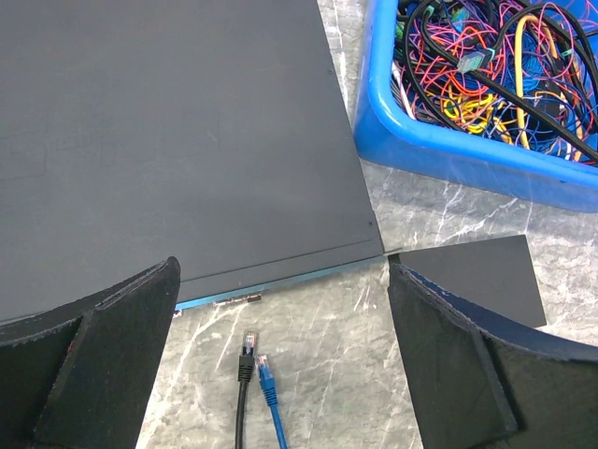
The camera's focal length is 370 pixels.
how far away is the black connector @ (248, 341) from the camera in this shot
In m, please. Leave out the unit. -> 0.332
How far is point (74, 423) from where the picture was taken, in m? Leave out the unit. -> 0.081
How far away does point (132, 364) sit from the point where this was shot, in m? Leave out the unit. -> 0.109
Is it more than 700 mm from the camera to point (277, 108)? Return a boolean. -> False
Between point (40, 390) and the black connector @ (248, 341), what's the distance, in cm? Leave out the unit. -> 27.1
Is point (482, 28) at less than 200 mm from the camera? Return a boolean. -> False
